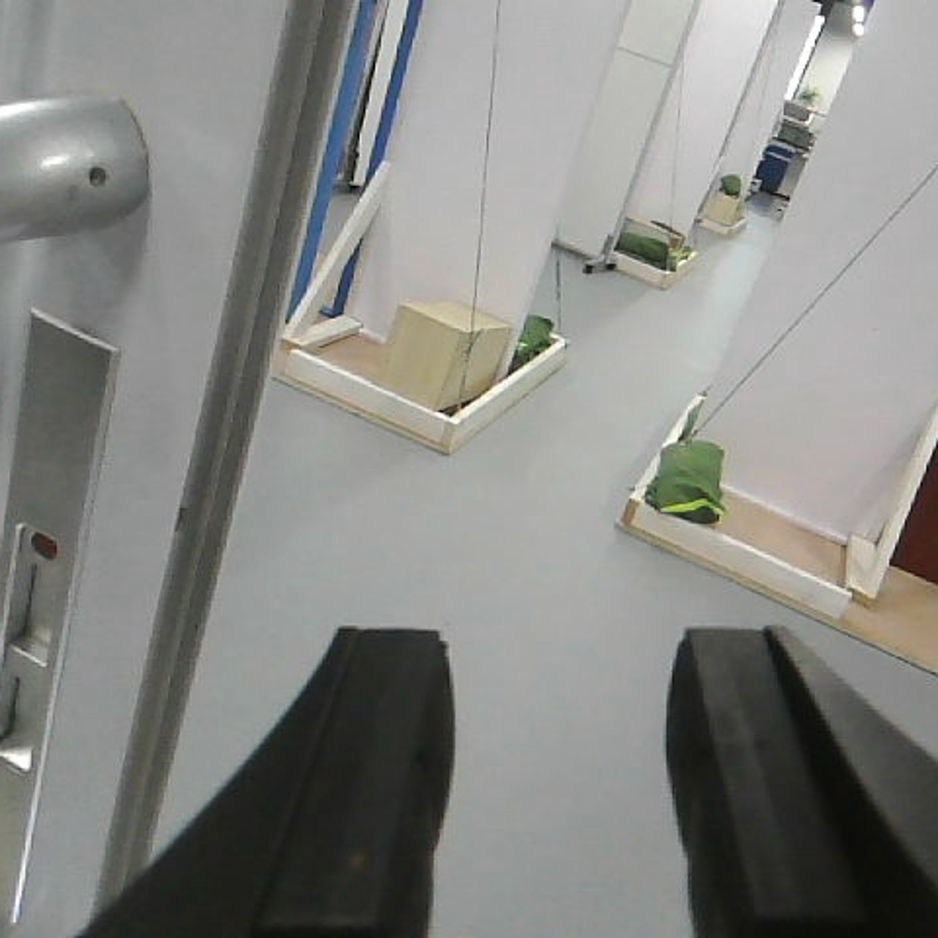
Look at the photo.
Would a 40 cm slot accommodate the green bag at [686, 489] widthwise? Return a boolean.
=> True
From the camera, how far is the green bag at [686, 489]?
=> About 97.2 in
